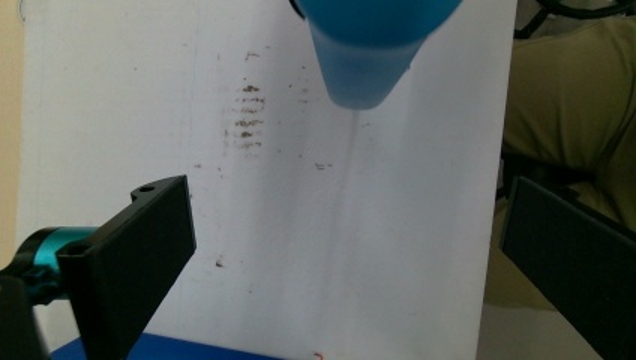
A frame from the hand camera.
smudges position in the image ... [245, 116]
